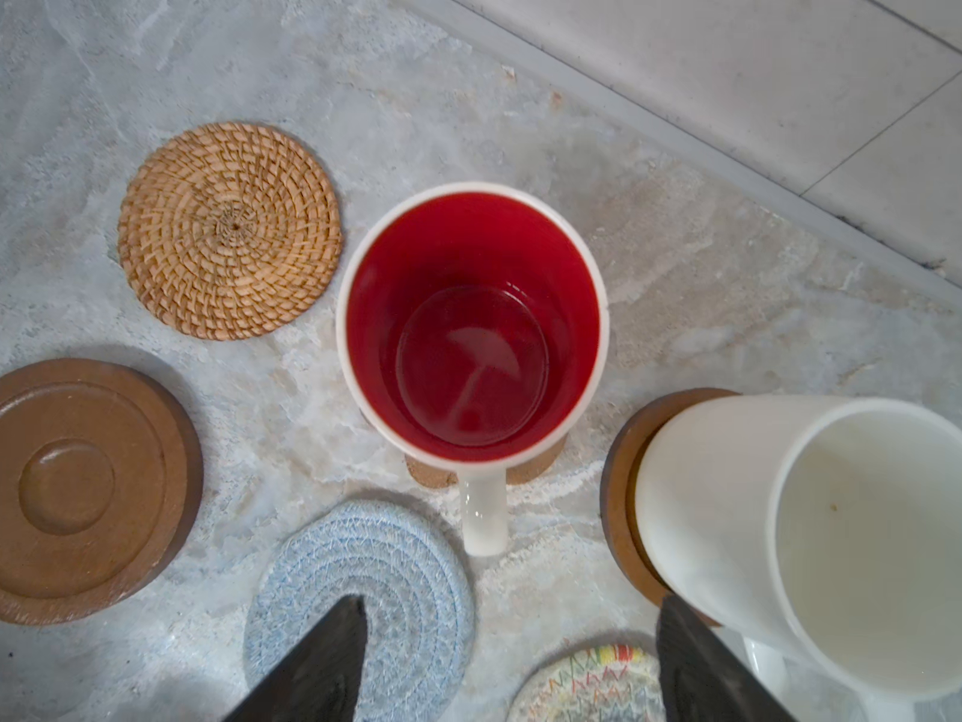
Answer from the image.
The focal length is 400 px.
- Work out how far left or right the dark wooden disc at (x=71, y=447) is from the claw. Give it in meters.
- Left by 0.198 meters
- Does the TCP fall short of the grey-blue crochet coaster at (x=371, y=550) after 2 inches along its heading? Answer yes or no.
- Yes
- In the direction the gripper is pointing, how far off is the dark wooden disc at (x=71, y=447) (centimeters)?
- About 9.7 centimeters
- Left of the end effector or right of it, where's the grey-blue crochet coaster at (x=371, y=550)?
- Left
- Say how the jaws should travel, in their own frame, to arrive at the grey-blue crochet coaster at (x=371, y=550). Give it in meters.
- Left by 0.060 meters / down by 0.064 meters / forward by 0.080 meters
